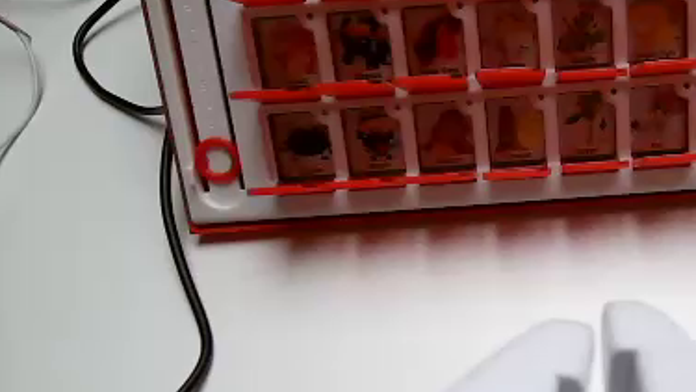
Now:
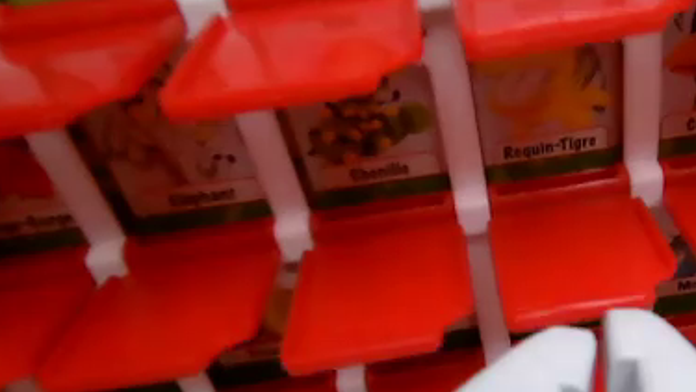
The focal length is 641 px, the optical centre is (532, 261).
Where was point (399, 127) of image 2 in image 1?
[595, 38]
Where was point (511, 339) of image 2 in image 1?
[632, 153]
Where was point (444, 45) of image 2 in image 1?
out of view
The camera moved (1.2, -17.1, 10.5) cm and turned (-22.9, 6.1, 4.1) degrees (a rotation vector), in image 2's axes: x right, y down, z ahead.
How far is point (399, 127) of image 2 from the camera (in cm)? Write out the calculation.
Match in image 1: (595, 38)
Lens distortion: small
With the camera's turn undone = (595, 38) rotated by (22.9, -6.1, -4.1) degrees = (502, -319)
Shift in y = -319 - 127 = -446 px
Pixels from centre = -319 - 261 = -580 px
Depth = (focal length * move down - pixels from centre * move ahead) / shift = (641 * (-17.1) - (-580) * 10.5) / (-446) = (-10961.1 - (-6090)) / (-446) = -4871.1 / (-446) = 10.9 cm
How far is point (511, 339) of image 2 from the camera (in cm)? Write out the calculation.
Match in image 1: (632, 153)
Lens distortion: small
With the camera's turn undone = (632, 153) rotated by (22.9, -6.1, -4.1) degrees = (554, -150)
Shift in y = -150 - 339 = -489 px
Pixels from centre = -150 - 261 = -411 px
Depth = (focal length * move down - pixels from centre * move ahead) / shift = (641 * (-17.1) - (-411) * 10.5) / (-489) = (-10961.1 - (-4315.5)) / (-489) = -6645.6 / (-489) = 13.6 cm
